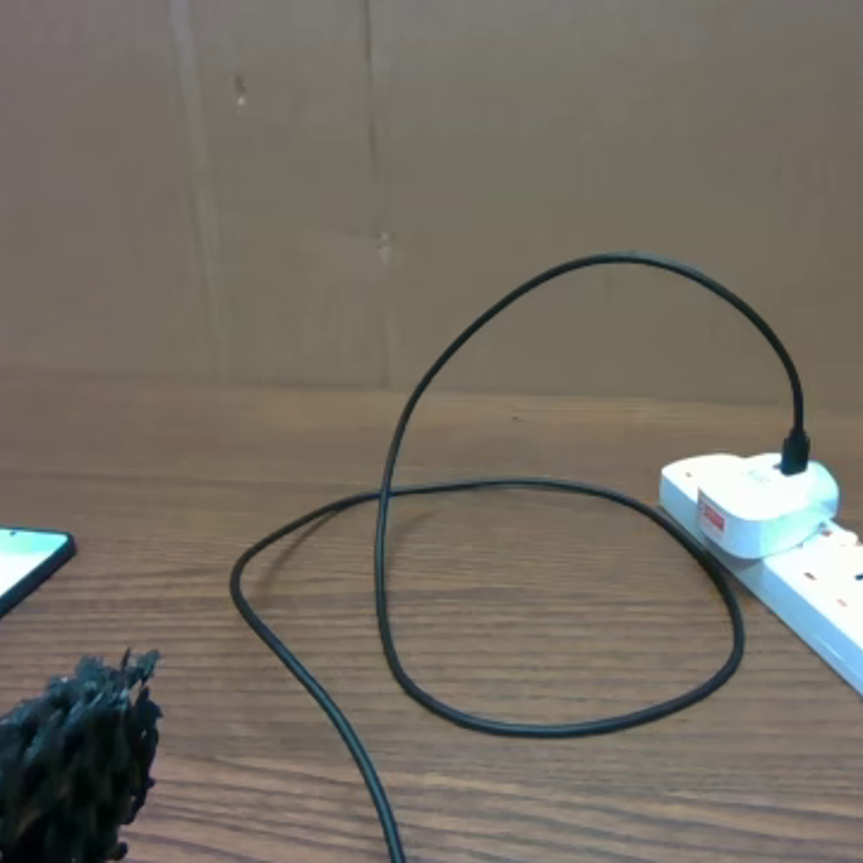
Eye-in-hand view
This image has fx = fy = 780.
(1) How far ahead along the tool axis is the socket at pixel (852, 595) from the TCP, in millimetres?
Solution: 228 millimetres
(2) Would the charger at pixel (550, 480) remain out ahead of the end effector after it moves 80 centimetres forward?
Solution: no
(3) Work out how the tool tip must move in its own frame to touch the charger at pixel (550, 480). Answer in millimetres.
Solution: right: 2 millimetres, then down: 171 millimetres, then forward: 376 millimetres
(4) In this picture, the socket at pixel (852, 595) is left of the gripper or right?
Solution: right
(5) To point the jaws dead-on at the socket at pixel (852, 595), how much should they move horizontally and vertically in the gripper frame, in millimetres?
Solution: right: 144 millimetres, then down: 151 millimetres
